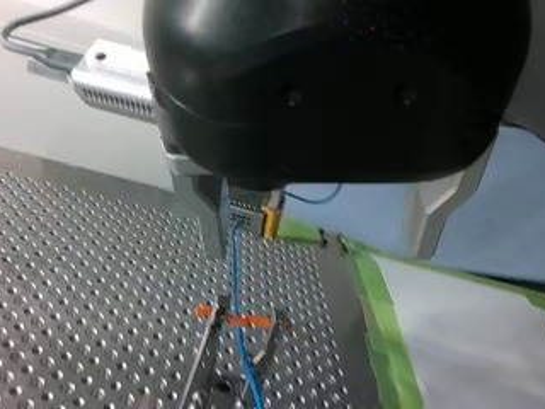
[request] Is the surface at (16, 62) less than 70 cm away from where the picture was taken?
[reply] no
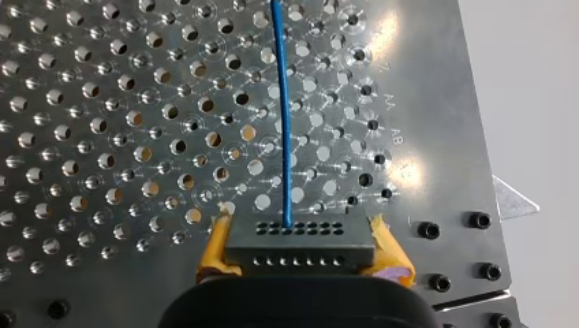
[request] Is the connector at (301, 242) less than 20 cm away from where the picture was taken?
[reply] yes
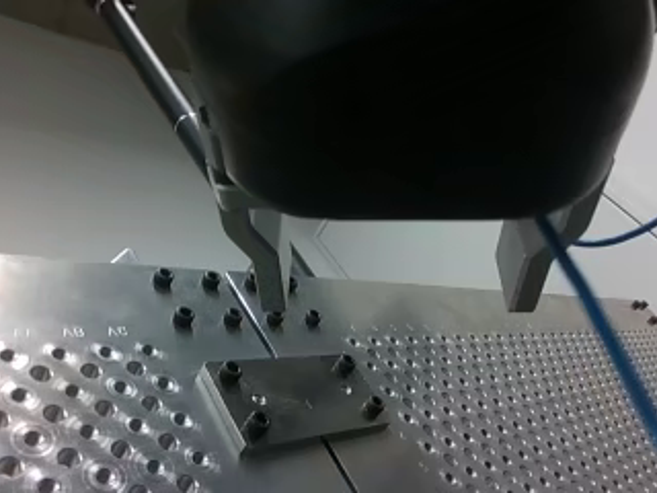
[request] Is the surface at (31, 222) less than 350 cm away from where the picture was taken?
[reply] yes
